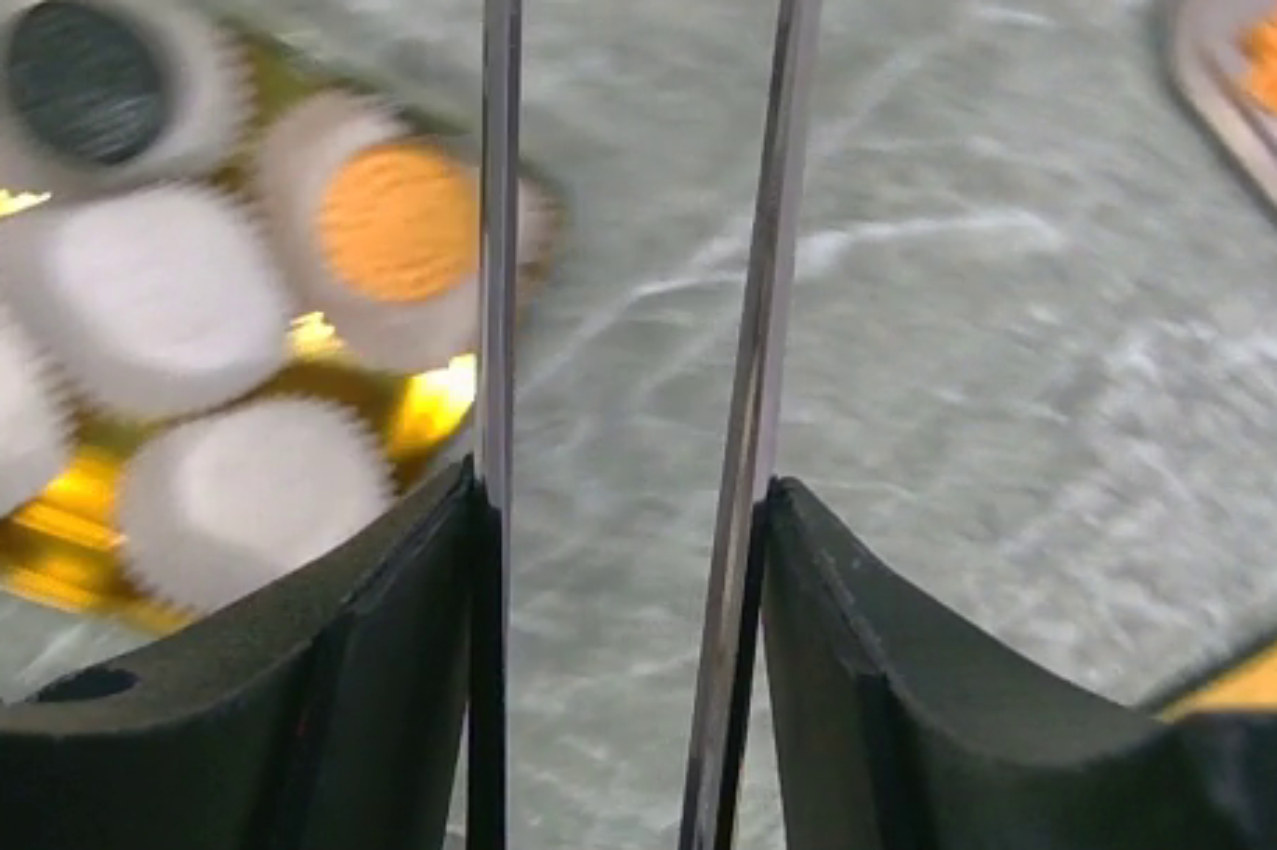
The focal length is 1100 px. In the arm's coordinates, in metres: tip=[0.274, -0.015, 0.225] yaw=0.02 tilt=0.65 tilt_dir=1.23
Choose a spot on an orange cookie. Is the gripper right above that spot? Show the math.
Orange cookie: at (397, 224)
Spot straight below the gripper: (489, 250)
Gap right in the image ≈ -0.027 m
Gap up in the image ≈ 0.009 m
Image right, in the arm's axes = (cos(yaw), sin(yaw)) = (cos(0.02), sin(0.02)) = (1.000, 0.020)
Image up, in the arm's axes = (-sin(yaw), cos(yaw)) = (-0.020, 1.000)
Move = gap right × image right + gap up × image up = -0.027 × (1.000, 0.020) + 0.009 × (-0.020, 1.000) = (-0.027, 0.008) m
New position = tip + move = (0.274, -0.015) + (-0.027, 0.008) = (0.247, -0.007) m
Length of the move = √((-0.027)² + 0.008²) = 0.028 m
Lined up (within 0.02 m)? 0.028 ≥ 0.02, so no
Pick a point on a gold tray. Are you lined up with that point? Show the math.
Gold tray: at (48, 553)
Spot straight below the gripper: (489, 250)
Gap right in the image ≈ -0.134 m
Gap up in the image ≈ -0.084 m
Image right, in the arm's axes = (cos(yaw), sin(yaw)) = (cos(0.02), sin(0.02)) = (1.000, 0.020)
Image up, in the arm's axes = (-sin(yaw), cos(yaw)) = (-0.020, 1.000)
Move = gap right × image right + gap up × image up = -0.134 × (1.000, 0.020) + (-0.084) × (-0.020, 1.000) = (-0.132, -0.087) m
New position = tip + move = (0.274, -0.015) + (-0.132, -0.087) = (0.142, -0.102) m
Length of the move = √((-0.132)² + (-0.087)²) = 0.158 m
Lined up (within 0.02 m)? 0.158 ≥ 0.02, so no
